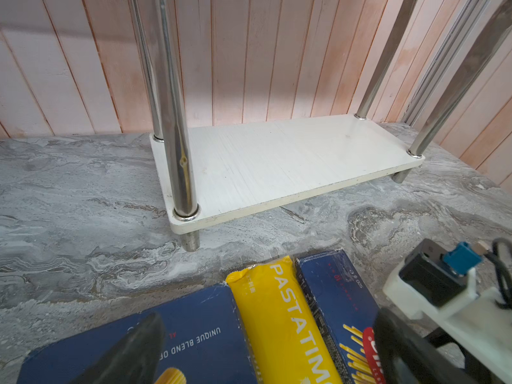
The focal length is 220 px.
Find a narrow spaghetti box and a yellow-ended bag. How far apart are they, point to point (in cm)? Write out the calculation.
Narrow spaghetti box: at (339, 299), depth ≈ 23.8 cm
Yellow-ended bag: at (290, 351), depth ≈ 20.5 cm
Offset in the image plane ≈ 6.6 cm
Depth offset = 23.8 - 20.5 = 3.3 cm
Total distance = sqrt(offset in the image plane^2 + depth offset^2) = sqrt(6.6^2 + 3.3^2) = 7.4 cm
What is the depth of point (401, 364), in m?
0.078
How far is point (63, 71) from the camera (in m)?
0.388
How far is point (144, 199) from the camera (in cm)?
33.9
